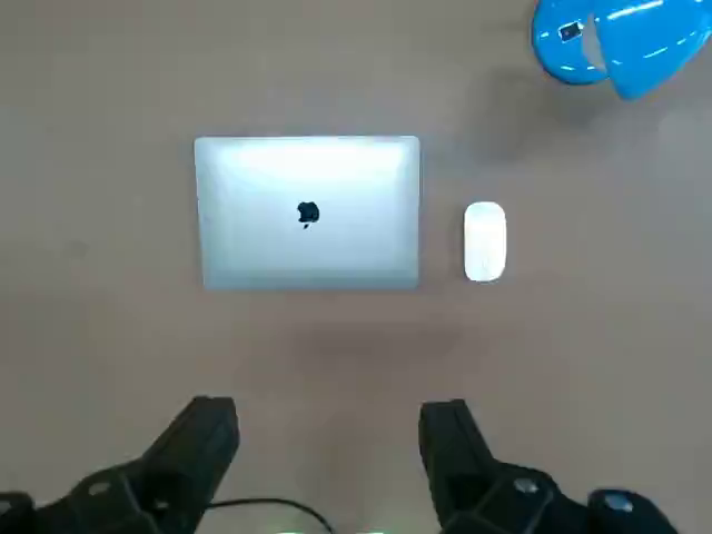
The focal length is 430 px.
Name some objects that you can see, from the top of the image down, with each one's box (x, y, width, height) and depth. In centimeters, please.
1. blue plastic object: [532, 0, 180, 99], 30.7 cm
2. silver laptop: [195, 137, 226, 152], 59.5 cm
3. white computer mouse: [464, 201, 43, 82], 60.3 cm

